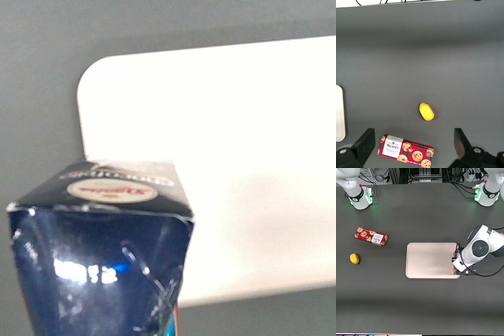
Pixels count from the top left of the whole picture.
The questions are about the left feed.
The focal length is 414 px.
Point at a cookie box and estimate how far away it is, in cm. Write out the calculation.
Position in the image: (104, 298)
Edge pixels: (30, 324), (182, 280)
Apparent size = √((182 − 30)² + (324 − 280)²) = 158 px
Actual size ≈ 3.4 cm
Depth = focal length × actual size ÷ apparent size = 414 × 3.4 ÷ 158 = 8.9 cm
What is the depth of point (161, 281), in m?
0.09
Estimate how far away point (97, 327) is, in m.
0.09
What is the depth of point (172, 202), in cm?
10.4
